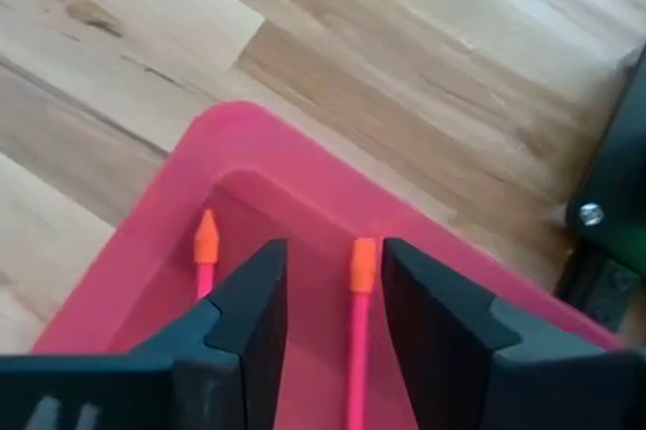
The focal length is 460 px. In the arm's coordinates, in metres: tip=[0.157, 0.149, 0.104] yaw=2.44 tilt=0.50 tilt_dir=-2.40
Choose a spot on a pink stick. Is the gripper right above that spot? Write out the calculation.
Pink stick: at (356, 376)
Where the gripper would land: (302, 249)
Error right in the picture ≈ 0.025 m
Error up in the picture ≈ -0.059 m
Picture right, in the arm's axes = (cos(yaw), sin(yaw)) = (cos(2.44), sin(2.44)) = (-0.764, 0.645)
Picture up, in the arm's axes = (-sin(yaw), cos(yaw)) = (-0.645, -0.764)
Move = error right × picture right + error up × picture up = 0.025 × (-0.764, 0.645) + (-0.059) × (-0.645, -0.764) = (0.019, 0.061) m
Target = tip + move = (0.157, 0.149) + (0.019, 0.061) = (0.176, 0.210) m
Distance to move = √(0.019² + 0.061²) = 0.064 m
Lined up (within 0.02 m)? 0.064 ≥ 0.02, so no
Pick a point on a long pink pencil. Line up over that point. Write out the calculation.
Long pink pencil: at (363, 269)
Where the gripper would land: (302, 249)
Error right in the picture ≈ 0.029 m
Error up in the picture ≈ -0.010 m
Picture right, in the arm's axes = (cos(yaw), sin(yaw)) = (cos(2.44), sin(2.44)) = (-0.764, 0.645)
Picture up, in the arm's axes = (-sin(yaw), cos(yaw)) = (-0.645, -0.764)
Move = error right × picture right + error up × picture up = 0.029 × (-0.764, 0.645) + (-0.010) × (-0.645, -0.764) = (-0.016, 0.026) m
Target = tip + move = (0.157, 0.149) + (-0.016, 0.026) = (0.141, 0.175) m
Distance to move = √((-0.016)² + 0.026²) = 0.031 m
Lined up before moving (within 0.02 m)? 0.031 ≥ 0.02, so no
